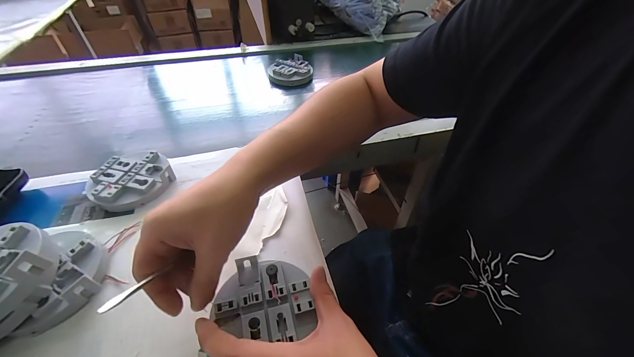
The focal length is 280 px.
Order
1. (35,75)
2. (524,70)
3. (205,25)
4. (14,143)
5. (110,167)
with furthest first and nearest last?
(205,25), (35,75), (14,143), (110,167), (524,70)

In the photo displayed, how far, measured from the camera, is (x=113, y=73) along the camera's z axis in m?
0.65

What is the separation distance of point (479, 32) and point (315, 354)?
0.29 m

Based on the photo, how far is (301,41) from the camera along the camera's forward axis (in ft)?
2.69

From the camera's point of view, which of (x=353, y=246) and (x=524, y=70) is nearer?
(x=524, y=70)

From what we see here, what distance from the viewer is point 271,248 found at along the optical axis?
32.8 centimetres

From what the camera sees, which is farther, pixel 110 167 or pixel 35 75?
pixel 35 75

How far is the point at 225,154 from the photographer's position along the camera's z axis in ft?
1.46

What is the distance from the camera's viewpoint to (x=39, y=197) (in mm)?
390

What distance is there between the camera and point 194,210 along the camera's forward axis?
22.2cm

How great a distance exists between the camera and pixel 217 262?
23.4 cm

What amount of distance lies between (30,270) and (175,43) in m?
2.44

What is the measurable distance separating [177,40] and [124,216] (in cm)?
232.5

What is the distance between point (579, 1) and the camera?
182mm

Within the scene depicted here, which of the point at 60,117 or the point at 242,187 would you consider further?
the point at 60,117

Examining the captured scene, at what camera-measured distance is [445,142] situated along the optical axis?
0.52 meters

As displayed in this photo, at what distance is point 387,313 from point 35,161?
2.003 feet

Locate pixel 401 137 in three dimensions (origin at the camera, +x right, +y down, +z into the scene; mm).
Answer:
(149, -73, 492)

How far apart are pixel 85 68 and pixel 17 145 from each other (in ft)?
0.96

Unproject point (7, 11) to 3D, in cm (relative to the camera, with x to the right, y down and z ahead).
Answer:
(-106.4, -57.1, 95.7)

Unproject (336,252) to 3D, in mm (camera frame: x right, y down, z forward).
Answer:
(34, 129, 488)

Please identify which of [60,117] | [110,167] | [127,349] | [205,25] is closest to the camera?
[127,349]

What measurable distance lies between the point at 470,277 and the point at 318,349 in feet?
0.59
